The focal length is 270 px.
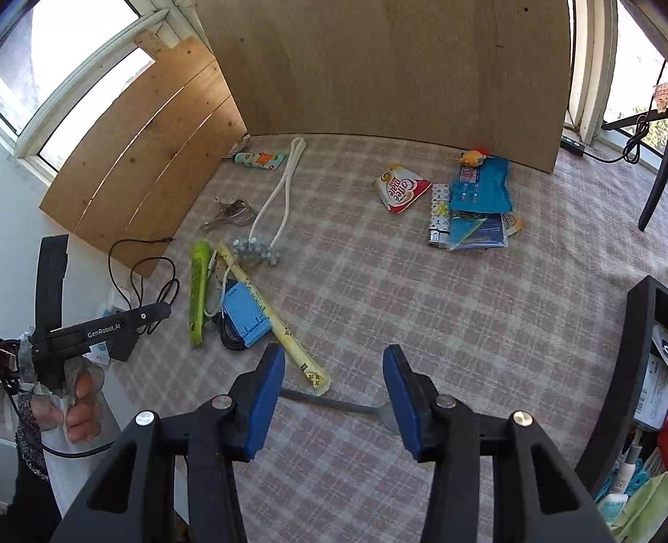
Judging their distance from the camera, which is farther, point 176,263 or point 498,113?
point 176,263

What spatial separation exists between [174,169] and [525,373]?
595 millimetres

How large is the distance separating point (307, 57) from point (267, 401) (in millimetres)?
416

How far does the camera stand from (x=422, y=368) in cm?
22.1

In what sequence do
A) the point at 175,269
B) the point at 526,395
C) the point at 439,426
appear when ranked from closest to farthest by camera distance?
the point at 439,426 → the point at 526,395 → the point at 175,269

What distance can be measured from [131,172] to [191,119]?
157 millimetres

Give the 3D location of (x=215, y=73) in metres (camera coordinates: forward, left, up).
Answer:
(0.418, 0.249, 0.421)

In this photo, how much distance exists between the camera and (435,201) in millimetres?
277

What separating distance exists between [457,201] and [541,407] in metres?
0.22

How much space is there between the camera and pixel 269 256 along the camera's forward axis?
0.32 meters

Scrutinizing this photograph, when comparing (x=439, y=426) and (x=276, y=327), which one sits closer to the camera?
(x=439, y=426)

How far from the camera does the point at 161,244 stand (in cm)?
43.1

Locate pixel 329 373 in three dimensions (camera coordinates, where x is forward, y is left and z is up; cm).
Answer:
(24.8, 0.4, -9.7)

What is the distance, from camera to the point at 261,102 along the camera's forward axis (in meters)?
0.41

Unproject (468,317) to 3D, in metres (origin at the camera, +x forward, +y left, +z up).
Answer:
(0.225, -0.123, -0.042)

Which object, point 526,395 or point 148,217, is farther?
point 148,217

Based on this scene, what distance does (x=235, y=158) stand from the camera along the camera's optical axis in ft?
1.46

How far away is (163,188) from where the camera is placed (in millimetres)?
413

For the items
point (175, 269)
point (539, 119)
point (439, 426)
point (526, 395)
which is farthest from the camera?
point (175, 269)

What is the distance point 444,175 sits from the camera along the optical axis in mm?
300

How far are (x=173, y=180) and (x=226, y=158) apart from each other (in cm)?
12.1

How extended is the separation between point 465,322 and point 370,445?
0.14 m

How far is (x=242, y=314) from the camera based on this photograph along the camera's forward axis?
0.947 ft
